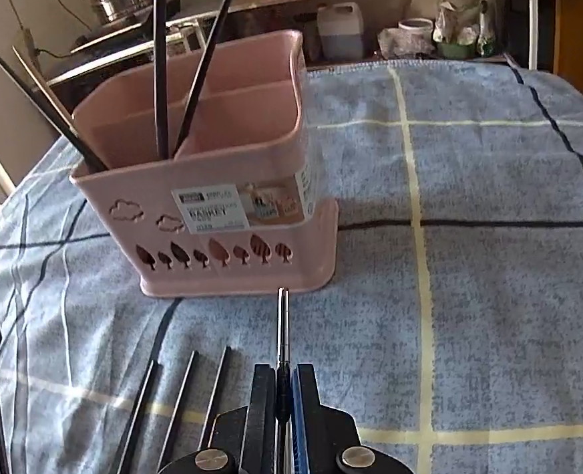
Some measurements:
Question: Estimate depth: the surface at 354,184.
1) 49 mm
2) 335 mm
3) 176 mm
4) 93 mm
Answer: 2

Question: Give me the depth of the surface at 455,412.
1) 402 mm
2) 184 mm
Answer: 2

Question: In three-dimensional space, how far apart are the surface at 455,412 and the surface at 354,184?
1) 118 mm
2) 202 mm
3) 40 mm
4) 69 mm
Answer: 2

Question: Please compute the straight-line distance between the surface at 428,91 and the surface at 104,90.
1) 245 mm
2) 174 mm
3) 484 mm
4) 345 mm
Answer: 4

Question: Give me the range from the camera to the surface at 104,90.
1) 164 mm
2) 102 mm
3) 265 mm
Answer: 3

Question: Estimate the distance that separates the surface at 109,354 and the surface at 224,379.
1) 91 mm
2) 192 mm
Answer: 1

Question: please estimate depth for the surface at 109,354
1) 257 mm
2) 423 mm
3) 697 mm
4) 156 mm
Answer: 1

